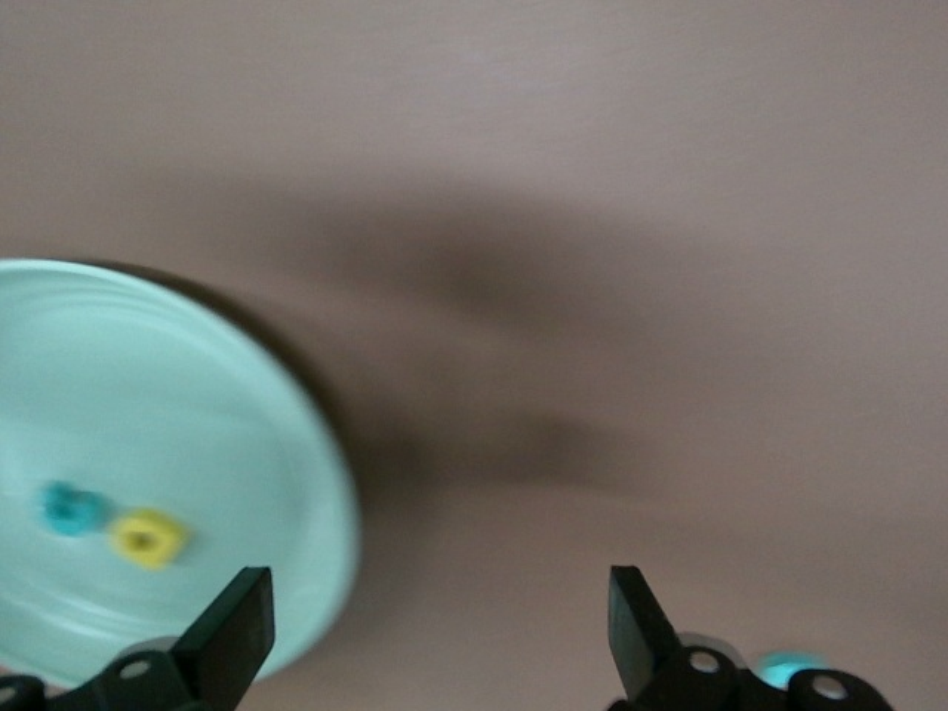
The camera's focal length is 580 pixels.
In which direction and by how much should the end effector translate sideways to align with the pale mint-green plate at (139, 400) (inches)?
left: 5 in
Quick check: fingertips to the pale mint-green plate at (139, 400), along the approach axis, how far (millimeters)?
70 mm
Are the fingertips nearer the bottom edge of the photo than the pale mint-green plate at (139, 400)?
yes
